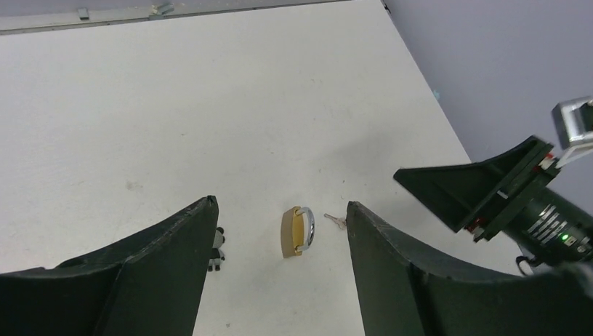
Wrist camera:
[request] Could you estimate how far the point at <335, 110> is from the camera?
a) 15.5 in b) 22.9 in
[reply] b) 22.9 in
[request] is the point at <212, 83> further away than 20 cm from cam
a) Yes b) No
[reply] a) Yes
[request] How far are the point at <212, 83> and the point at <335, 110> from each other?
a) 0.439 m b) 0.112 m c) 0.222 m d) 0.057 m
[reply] c) 0.222 m
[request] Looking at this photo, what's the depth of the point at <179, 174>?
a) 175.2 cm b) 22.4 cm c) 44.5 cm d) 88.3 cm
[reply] c) 44.5 cm
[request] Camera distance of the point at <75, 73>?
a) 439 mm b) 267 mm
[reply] a) 439 mm
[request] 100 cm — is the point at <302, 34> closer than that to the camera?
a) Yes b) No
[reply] a) Yes
